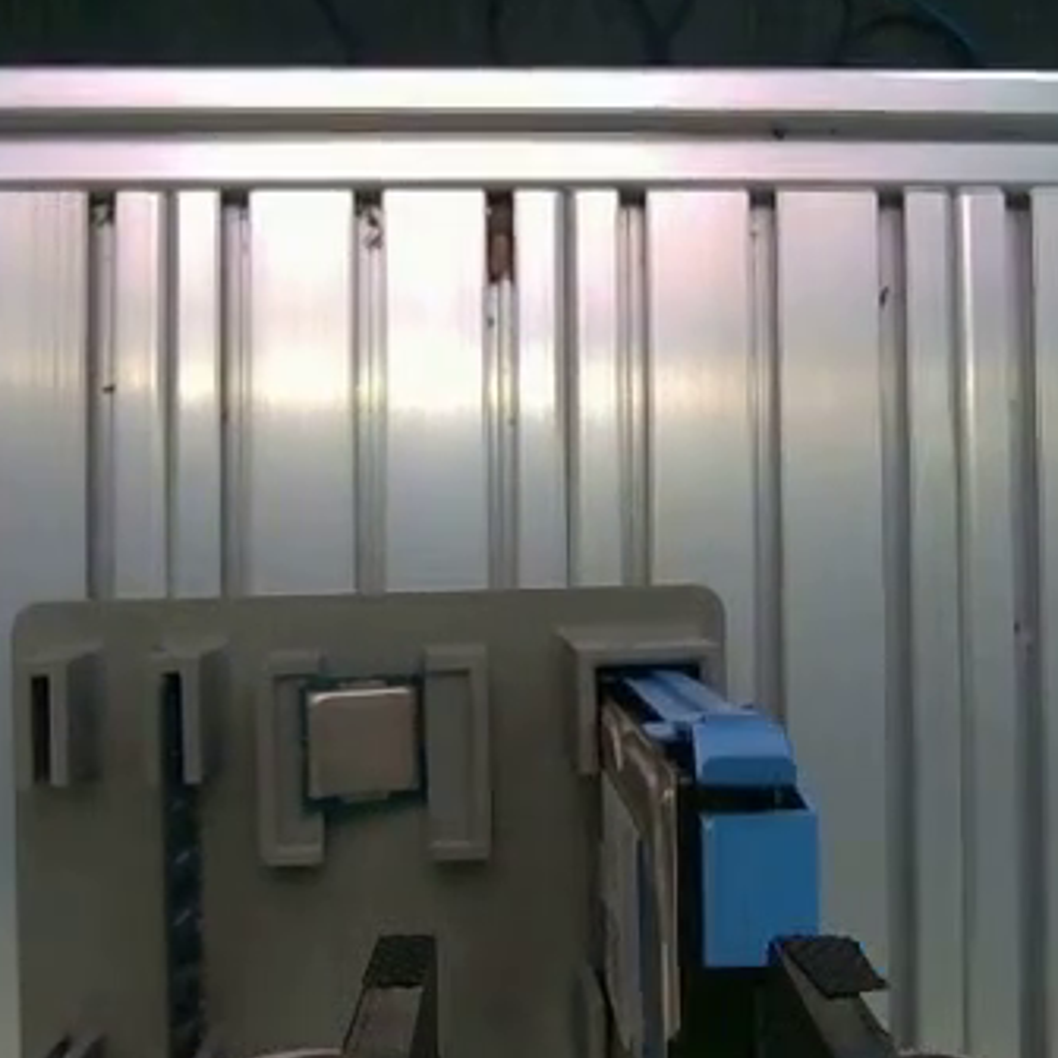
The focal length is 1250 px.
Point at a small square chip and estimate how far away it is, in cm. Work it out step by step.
Position in the image: (360, 741)
Endpoints: (360, 685), (365, 802)
Span in pixels = √((365 − 360)² + (802 − 685)²) = 117 px
Actual span ≈ 3.3 cm
Distance = focal length × actual span / span in pixels = 1250 × 3.3 / 117 = 35.3 cm
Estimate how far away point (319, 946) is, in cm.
36.0
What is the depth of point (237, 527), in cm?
37.5
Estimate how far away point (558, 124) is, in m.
0.383
